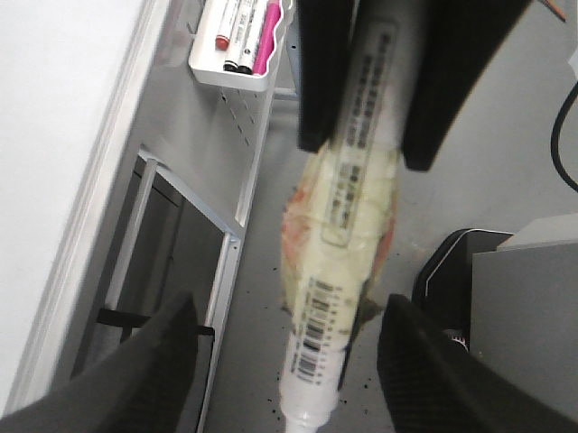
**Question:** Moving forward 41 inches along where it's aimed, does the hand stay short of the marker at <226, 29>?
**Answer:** no

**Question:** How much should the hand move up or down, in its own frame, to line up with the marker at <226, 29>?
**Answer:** up 2.9 inches

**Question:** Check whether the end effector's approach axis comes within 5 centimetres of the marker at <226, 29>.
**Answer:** no

